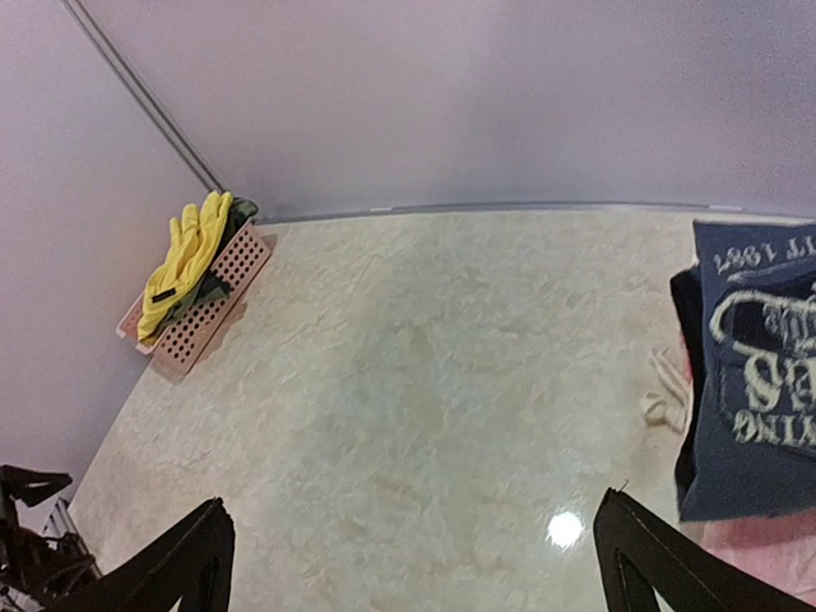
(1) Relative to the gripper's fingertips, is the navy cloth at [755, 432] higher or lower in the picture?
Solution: higher
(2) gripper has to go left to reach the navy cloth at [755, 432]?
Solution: no
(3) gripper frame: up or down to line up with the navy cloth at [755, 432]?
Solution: down
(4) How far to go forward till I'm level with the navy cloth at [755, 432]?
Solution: approx. 77 mm
